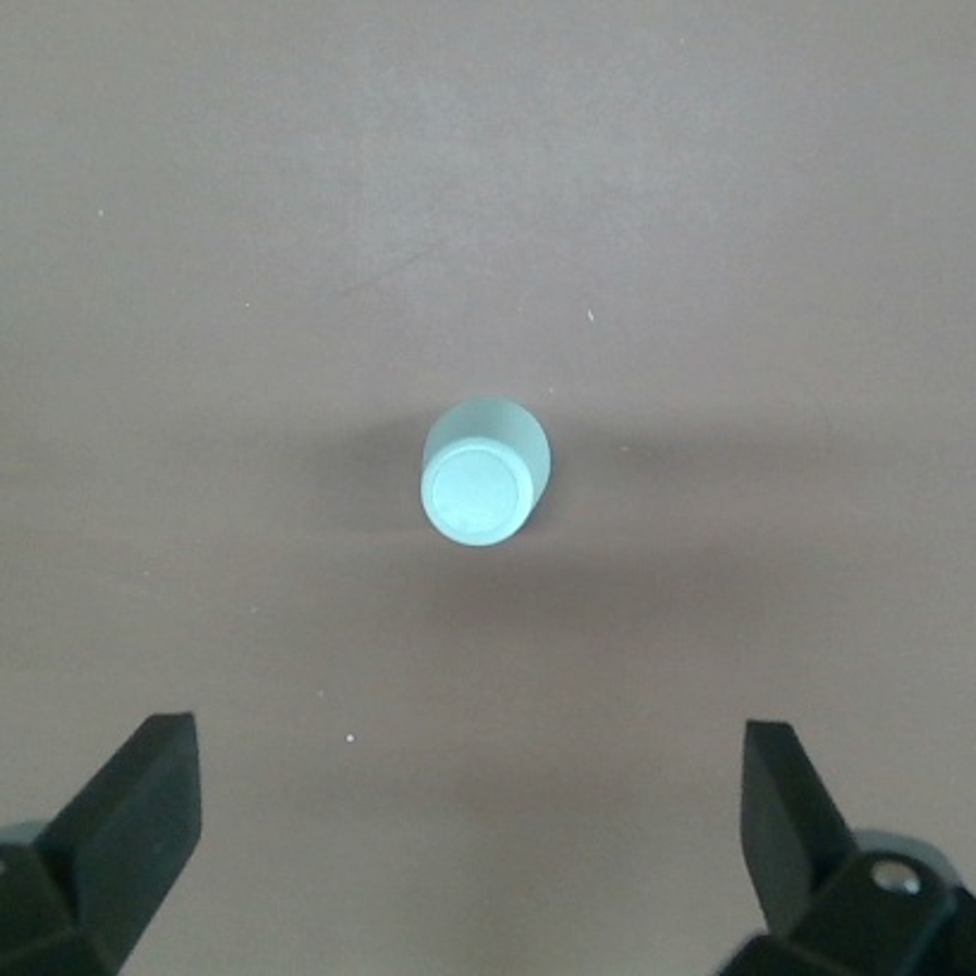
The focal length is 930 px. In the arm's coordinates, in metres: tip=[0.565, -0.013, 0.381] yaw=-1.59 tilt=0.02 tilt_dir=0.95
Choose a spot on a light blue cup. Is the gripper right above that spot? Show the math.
Light blue cup: pixel (484, 448)
Where the gripper would land: (522, 460)
Offset right in the image ≈ -0.018 m
Offset up in the image ≈ 0.007 m
Image right, in the arm's axes = (cos(yaw), sin(yaw)) = (cos(-1.59), sin(-1.59)) = (-0.019, -1.000)
Image up, in the arm's axes = (-sin(yaw), cos(yaw)) = (1.000, -0.019)
Move = offset right × image right + offset up × image up = -0.018 × (-0.019, -1.000) + 0.007 × (1.000, -0.019) = (0.007, 0.018) m
Goal = tip + move = (0.565, -0.013) + (0.007, 0.018) = (0.572, 0.005) m
Distance to move = √(0.007² + 0.018²) = 0.019 m
Lined up (within 0.02 m)? 0.019 < 0.02, so yes
